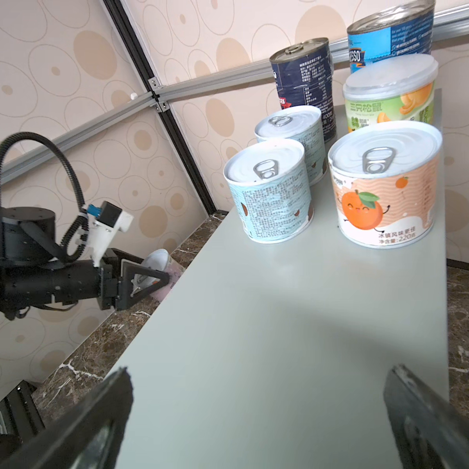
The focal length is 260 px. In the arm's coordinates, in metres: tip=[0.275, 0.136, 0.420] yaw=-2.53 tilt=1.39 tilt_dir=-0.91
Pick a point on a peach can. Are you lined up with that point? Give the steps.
Peach can: pixel (381, 158)
Spot straight below the gripper: (292, 442)
Gap right in the image ~ 0.090 m
Gap up in the image ~ 0.127 m
Image right, in the arm's axes = (cos(yaw), sin(yaw)) = (cos(-2.53), sin(-2.53)) = (-0.819, -0.574)
Image up, in the arm's axes = (-sin(yaw), cos(yaw)) = (0.574, -0.819)
Move = gap right * image right + gap up * image up = 0.090 * (-0.819, -0.574) + 0.127 * (0.574, -0.819) = (-0.001, -0.156) m
New position = tip + move = (0.275, 0.136) + (-0.001, -0.156) = (0.274, -0.020) m
Length of the move = sqrt((-0.001)**2 + (-0.156)**2) = 0.156 m
Lined up (within 0.02 m)? 0.156 >= 0.02, so no
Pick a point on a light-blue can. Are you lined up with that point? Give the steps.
Light-blue can: pixel (266, 171)
Spot straight below the gripper: (292, 442)
Gap right in the image ~ 0.009 m, after correcting for the viewing angle (in raw pixels, the point is left of the landing spot)
Gap up in the image ~ 0.161 m
Image right, in the arm's axes = (cos(yaw), sin(yaw)) = (cos(-2.53), sin(-2.53)) = (-0.819, -0.574)
Image up, in the arm's axes = (-sin(yaw), cos(yaw)) = (0.574, -0.819)
Move = gap right * image right + gap up * image up = 0.009 * (-0.819, -0.574) + 0.161 * (0.574, -0.819) = (0.085, -0.137) m
New position = tip + move = (0.275, 0.136) + (0.085, -0.137) = (0.360, -0.001) m
Length of the move = sqrt(0.085**2 + (-0.137)**2) = 0.161 m
Lined up (within 0.02 m)? 0.161 >= 0.02, so no
